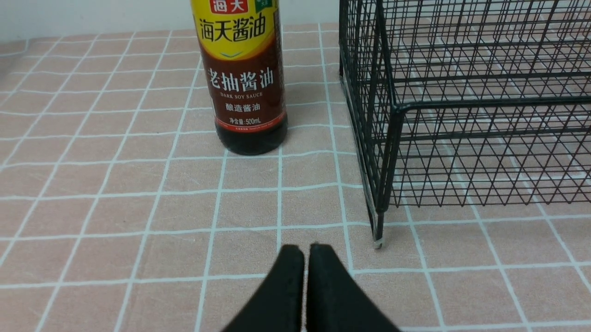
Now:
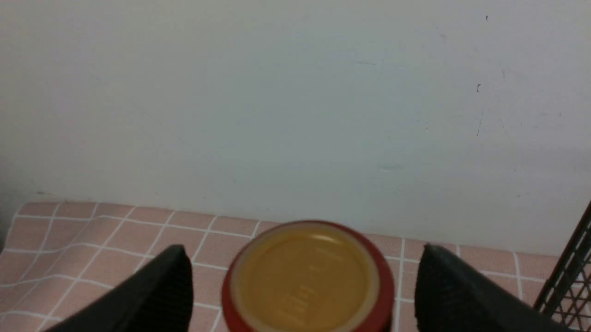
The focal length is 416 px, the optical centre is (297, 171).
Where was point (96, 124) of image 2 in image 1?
out of view
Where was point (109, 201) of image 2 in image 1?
[38, 35]
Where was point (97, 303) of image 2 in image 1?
on the gripper
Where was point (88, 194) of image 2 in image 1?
[18, 30]
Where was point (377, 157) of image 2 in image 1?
out of view
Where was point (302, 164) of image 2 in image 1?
out of view
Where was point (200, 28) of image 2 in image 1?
out of view
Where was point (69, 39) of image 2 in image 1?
out of view
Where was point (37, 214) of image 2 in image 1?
out of view
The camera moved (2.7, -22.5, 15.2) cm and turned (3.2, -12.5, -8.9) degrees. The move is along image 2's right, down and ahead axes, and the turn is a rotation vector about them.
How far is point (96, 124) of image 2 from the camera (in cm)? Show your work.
Same point in image 1: out of view, so can't triangulate
Depth ≈ 39.3 cm
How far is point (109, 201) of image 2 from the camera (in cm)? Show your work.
Same point in image 1: (38, 35)
Lens distortion: small
Without the rotation = (38, 35) rotated by (-3.2, 12.5, 8.9) degrees = (172, 44)
Shift in y = 44 - 201 = -157 px
Pixels from centre = 44 - 171 = -127 px
Depth = (focal length · move down - pixels from centre · move ahead) / shift = (416 · (-22.5) - (-127) · 15.2) / (-157) = (-9360 - (-1930.4)) / (-157) = -7429.6 / (-157) = 47.3 cm
